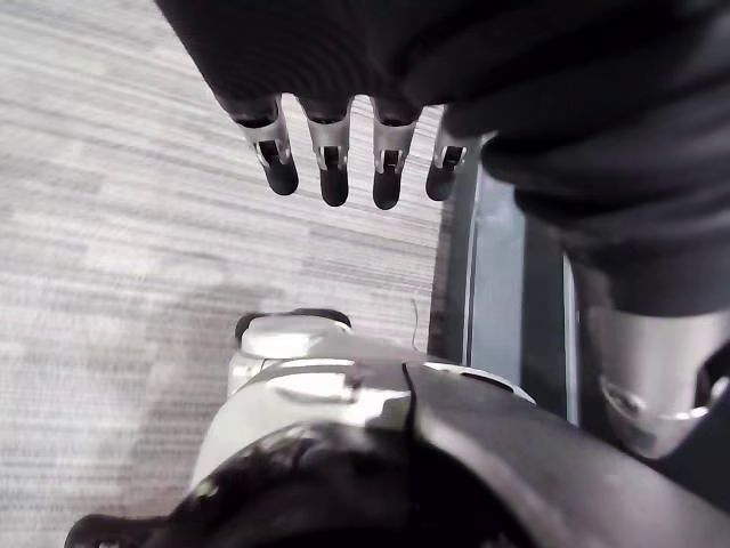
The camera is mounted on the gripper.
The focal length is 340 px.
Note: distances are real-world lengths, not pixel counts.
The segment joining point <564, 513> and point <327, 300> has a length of 20.5 inches.
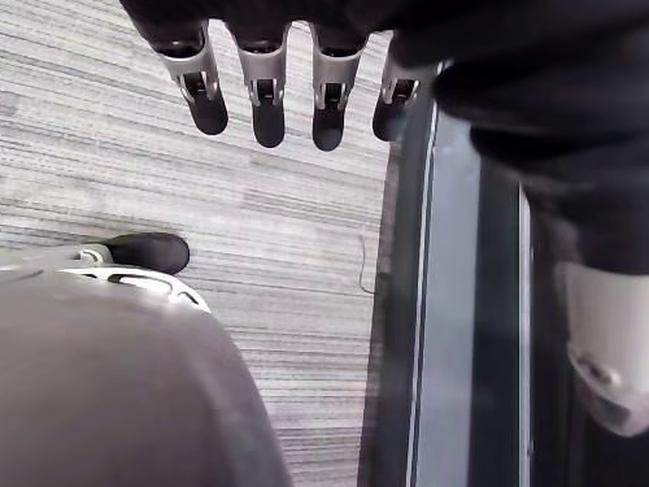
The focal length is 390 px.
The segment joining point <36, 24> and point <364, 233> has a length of 21.8 inches.
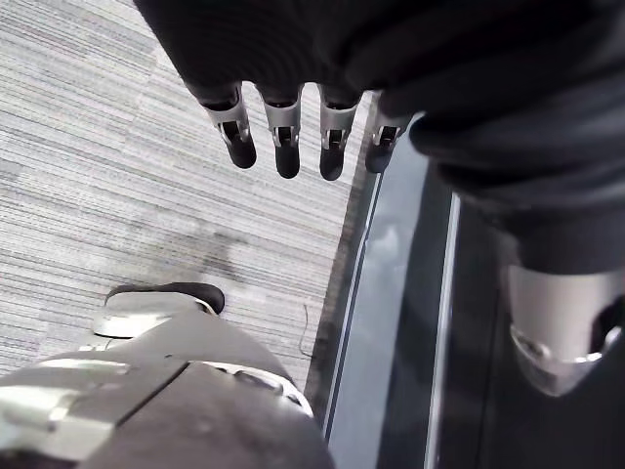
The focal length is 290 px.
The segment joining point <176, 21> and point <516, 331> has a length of 4.8 inches.
